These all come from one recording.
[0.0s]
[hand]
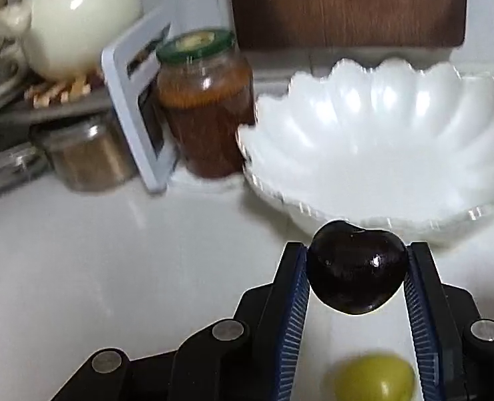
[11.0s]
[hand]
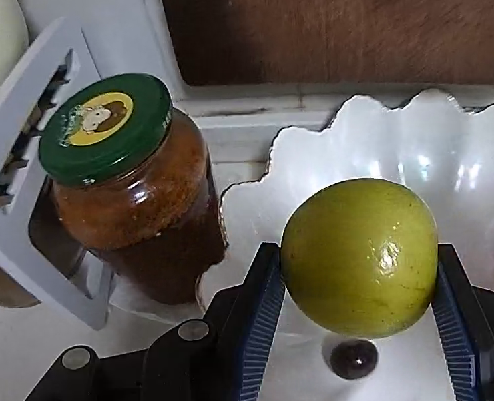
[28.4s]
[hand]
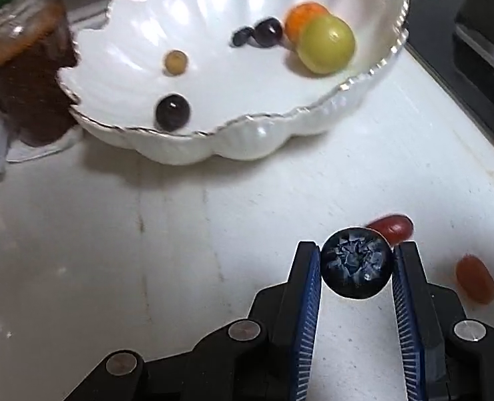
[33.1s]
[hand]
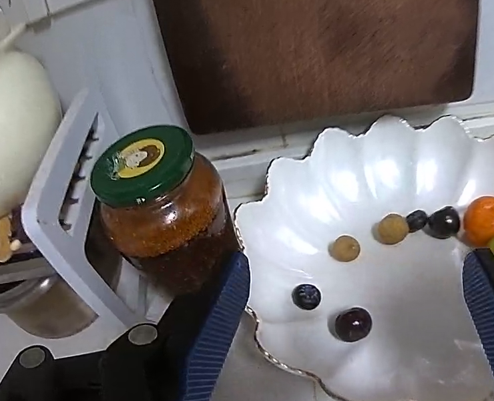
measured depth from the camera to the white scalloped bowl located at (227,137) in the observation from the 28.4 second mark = 8.8 in
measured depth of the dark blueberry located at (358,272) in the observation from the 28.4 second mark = 4.5 in
